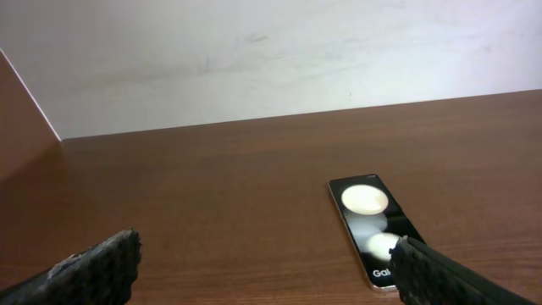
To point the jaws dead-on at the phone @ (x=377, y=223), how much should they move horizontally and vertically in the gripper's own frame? 4.7 inches right, 5.4 inches down.
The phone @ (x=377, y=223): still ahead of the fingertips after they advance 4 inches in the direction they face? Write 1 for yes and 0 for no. 1
